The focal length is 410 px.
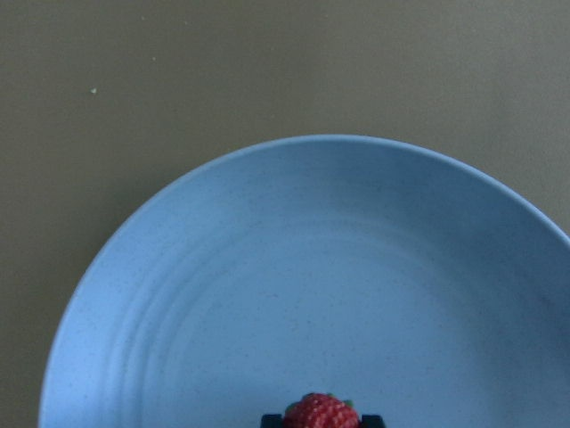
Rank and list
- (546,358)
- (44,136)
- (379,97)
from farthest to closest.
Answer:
(44,136), (379,97), (546,358)

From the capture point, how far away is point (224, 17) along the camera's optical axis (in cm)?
21.3

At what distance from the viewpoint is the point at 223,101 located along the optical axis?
20.8cm

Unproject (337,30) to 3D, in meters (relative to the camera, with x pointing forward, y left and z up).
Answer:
(0.204, -0.026, 0.090)

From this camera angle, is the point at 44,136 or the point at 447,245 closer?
the point at 447,245

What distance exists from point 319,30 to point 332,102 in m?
0.038

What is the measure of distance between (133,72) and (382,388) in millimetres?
198

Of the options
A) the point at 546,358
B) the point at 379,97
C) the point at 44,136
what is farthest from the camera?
the point at 44,136

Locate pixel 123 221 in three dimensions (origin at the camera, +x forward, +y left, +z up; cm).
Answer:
(20.8, 8.2, -0.5)

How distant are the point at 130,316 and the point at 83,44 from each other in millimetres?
149

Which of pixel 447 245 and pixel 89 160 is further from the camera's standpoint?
pixel 89 160

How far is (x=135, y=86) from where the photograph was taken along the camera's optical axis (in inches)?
8.47

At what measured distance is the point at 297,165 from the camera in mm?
174

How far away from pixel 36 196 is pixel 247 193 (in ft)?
0.390

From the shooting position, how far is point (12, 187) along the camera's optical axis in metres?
0.218

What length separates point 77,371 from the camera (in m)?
0.174

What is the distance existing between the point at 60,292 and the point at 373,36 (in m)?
0.202

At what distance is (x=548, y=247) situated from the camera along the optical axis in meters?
0.168

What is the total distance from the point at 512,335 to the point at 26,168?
0.251m

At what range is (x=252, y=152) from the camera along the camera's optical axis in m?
0.169

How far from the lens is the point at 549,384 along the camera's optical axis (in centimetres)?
16.9

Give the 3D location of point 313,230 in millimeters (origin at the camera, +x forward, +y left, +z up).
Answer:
(190, -13, -8)

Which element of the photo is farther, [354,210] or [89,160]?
[89,160]
